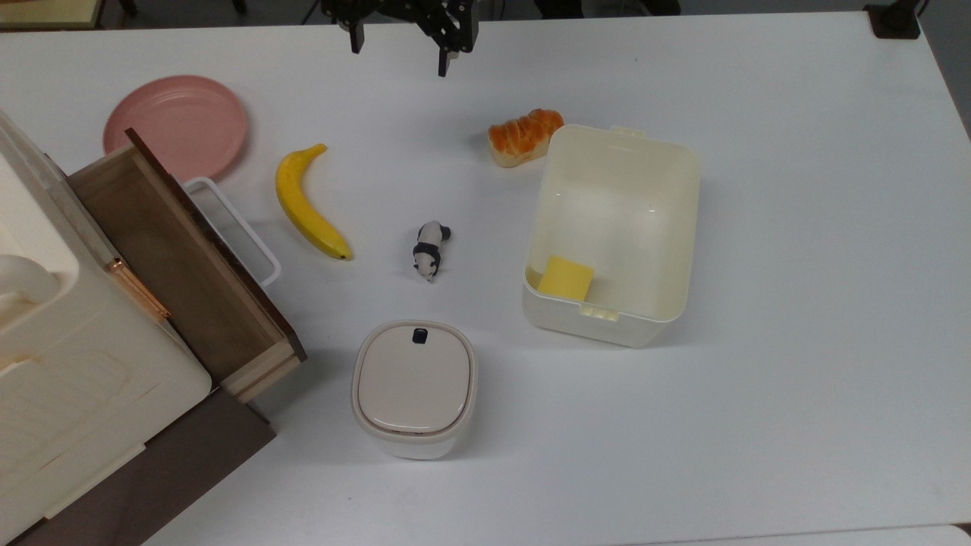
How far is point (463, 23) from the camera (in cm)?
62.6
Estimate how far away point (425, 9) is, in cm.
62.5
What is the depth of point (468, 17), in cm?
62.1
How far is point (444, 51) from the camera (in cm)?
66.4
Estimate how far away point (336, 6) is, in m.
0.66
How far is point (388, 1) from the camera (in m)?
0.63
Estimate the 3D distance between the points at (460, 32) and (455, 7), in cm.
2.3
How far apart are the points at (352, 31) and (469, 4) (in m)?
0.13
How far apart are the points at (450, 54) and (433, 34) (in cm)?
3.5
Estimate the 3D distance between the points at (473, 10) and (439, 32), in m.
0.04
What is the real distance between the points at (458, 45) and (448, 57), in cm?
2.7
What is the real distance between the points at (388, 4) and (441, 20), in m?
0.05
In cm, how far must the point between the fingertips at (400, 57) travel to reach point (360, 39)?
4.4
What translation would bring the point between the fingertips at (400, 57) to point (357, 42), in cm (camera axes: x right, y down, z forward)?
-4.2, -1.1, -1.4
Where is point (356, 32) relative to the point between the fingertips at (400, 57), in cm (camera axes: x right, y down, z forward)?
-4.1, -1.7, -2.2
